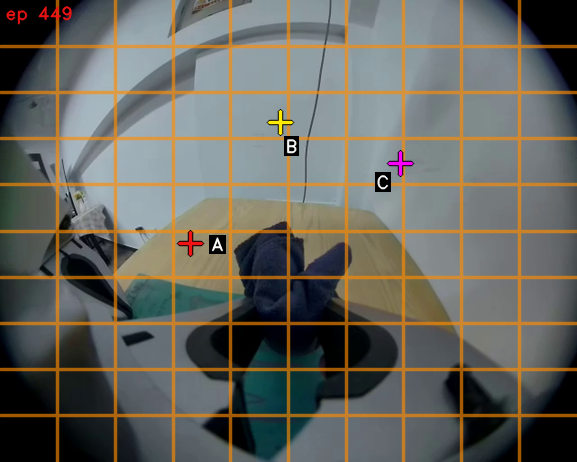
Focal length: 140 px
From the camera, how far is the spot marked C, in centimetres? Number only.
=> 28.7
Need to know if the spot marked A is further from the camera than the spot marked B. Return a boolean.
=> false
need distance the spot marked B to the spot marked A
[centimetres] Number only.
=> 53.7
